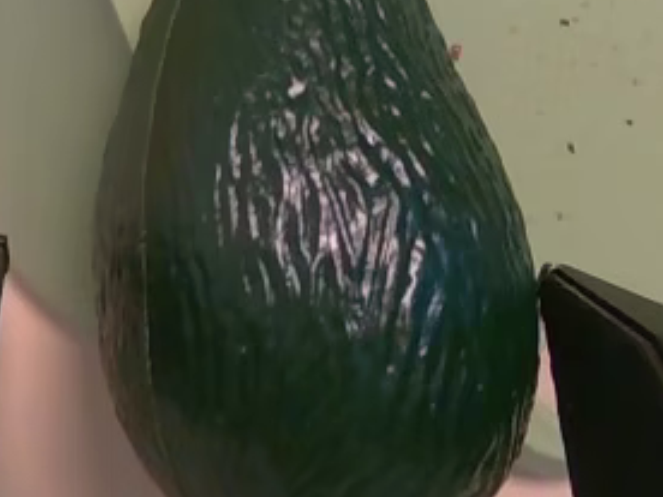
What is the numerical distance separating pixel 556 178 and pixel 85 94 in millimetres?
81

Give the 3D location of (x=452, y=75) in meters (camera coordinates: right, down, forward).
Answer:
(0.014, -0.021, 0.119)

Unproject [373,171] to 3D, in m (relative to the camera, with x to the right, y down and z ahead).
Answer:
(0.004, -0.009, 0.106)

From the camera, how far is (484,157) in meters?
0.12

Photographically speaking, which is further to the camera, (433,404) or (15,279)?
(15,279)

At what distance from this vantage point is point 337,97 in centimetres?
10.7

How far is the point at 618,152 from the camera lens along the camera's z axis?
170 mm

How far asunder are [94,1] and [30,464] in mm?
83

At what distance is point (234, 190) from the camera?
104mm

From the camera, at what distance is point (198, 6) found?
4.32 inches

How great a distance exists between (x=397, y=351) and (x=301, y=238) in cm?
1.6

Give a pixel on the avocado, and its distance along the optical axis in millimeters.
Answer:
(315, 306), 104 millimeters

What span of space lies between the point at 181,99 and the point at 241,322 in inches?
1.04

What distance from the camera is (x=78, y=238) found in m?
0.16

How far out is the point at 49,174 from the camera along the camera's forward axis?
6.01 inches

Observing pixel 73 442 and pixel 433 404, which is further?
pixel 73 442

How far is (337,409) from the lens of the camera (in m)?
0.10
